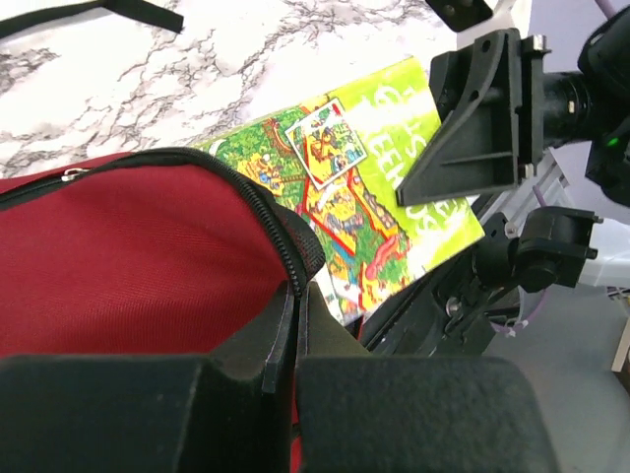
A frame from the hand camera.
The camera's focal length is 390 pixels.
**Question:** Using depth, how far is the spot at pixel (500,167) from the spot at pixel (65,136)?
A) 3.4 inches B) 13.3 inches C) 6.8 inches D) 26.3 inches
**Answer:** B) 13.3 inches

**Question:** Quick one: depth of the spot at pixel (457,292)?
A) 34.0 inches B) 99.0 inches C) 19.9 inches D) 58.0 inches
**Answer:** C) 19.9 inches

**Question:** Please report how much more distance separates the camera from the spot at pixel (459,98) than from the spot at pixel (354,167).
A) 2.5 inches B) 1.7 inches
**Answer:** B) 1.7 inches

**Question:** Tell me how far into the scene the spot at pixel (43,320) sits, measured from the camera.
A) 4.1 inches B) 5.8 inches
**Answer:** B) 5.8 inches

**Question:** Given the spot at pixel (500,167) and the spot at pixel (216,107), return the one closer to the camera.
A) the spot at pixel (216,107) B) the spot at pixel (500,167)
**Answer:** B) the spot at pixel (500,167)

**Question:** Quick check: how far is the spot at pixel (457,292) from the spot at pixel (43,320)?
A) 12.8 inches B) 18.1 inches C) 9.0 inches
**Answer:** B) 18.1 inches

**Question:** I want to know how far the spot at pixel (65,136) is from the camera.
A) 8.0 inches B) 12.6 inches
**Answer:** B) 12.6 inches

